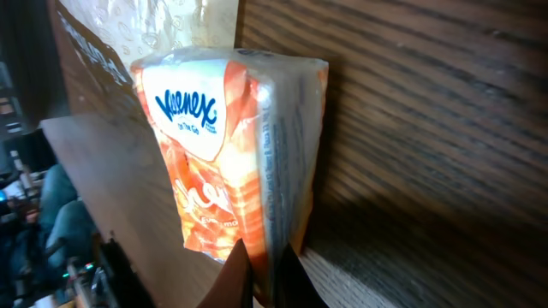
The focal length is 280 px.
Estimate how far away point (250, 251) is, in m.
0.072
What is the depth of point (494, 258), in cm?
6.1
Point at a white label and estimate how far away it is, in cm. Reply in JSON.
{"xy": [185, 85], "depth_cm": 6.7}
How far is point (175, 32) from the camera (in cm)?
11.6
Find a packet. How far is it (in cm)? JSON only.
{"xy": [233, 102], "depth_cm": 6.0}
